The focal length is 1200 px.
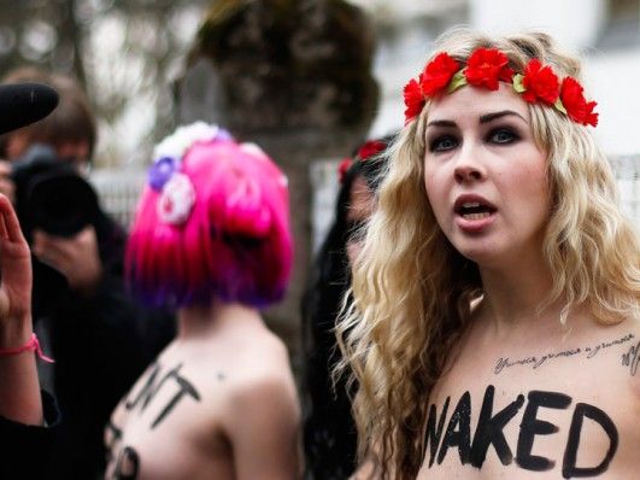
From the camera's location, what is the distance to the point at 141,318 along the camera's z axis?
469 centimetres

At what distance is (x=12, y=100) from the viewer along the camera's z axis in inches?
92.2

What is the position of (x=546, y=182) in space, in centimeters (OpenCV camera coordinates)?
(47, -12, 248)

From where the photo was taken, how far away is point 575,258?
2.46 m

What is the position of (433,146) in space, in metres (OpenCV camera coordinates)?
(0.25, -0.20, 2.62)

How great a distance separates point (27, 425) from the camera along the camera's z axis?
103 inches

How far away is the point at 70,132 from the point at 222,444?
1.87 m

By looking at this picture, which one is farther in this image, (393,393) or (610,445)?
(393,393)

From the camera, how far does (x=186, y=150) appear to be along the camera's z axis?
3869 millimetres

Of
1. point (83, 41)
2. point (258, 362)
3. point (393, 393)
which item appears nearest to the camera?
point (393, 393)

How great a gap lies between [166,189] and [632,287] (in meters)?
1.73

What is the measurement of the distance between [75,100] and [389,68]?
13.5 m

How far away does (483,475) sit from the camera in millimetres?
2409

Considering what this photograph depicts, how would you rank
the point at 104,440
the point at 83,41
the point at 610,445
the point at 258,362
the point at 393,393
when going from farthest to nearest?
1. the point at 83,41
2. the point at 104,440
3. the point at 258,362
4. the point at 393,393
5. the point at 610,445

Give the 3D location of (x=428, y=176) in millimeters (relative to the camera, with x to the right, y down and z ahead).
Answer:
(235, -137, 2594)

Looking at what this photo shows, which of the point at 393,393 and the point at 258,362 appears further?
the point at 258,362

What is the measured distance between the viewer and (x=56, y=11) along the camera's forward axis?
1429 centimetres

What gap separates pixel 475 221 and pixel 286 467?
3.94 ft

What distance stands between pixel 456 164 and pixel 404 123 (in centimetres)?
30

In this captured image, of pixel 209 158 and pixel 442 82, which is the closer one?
pixel 442 82

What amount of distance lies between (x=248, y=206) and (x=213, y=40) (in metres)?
1.60

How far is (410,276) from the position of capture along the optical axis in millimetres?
2854

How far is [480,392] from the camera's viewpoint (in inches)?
101
